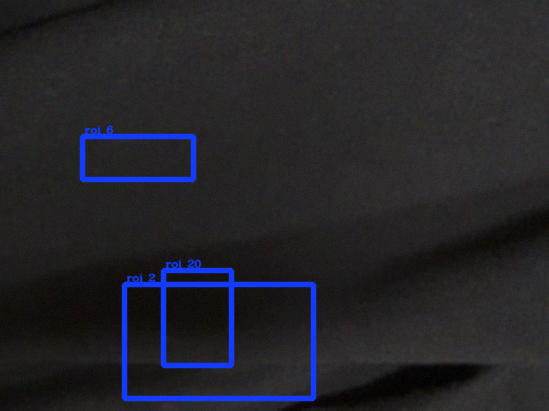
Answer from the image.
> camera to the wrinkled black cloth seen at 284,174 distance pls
20 centimeters
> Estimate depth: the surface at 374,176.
20 centimeters
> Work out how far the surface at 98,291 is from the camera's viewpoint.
20 centimeters
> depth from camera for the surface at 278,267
21 centimeters
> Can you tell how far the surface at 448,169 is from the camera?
21 centimeters
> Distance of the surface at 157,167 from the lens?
19 centimeters
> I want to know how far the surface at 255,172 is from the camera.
20 centimeters
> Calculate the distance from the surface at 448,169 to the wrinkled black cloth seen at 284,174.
5 centimeters
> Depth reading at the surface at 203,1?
18 centimeters
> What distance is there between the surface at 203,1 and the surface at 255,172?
4 centimeters
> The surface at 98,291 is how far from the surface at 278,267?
5 centimeters
